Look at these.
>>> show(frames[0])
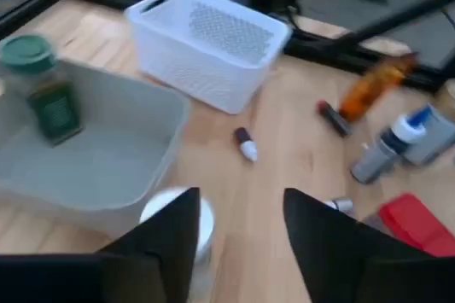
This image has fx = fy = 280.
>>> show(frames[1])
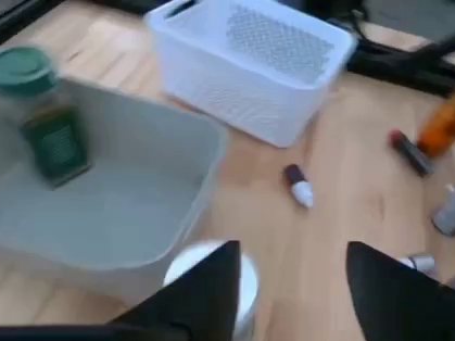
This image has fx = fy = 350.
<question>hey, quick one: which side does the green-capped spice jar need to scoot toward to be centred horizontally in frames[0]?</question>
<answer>right</answer>
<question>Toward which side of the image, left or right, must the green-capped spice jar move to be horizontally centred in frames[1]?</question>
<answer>right</answer>
